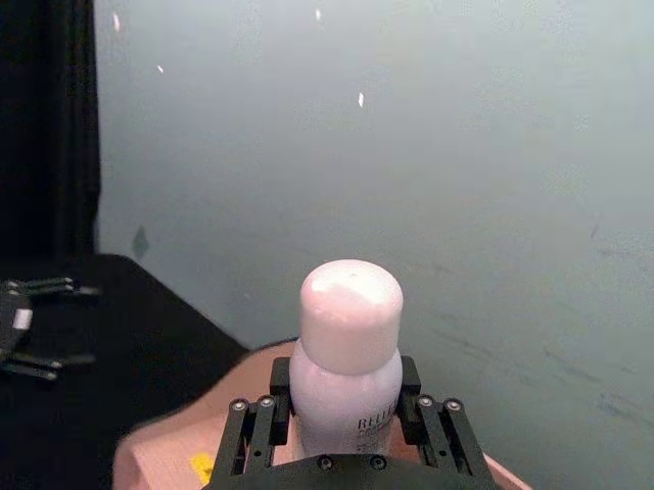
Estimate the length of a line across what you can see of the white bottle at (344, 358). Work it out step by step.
True size ≈ 3.8 cm
Edge pixels: (291, 358), (400, 358)
Size in the image = 400 - 291 = 109 px
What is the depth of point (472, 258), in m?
0.358
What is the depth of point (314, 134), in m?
0.468
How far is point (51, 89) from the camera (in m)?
0.815
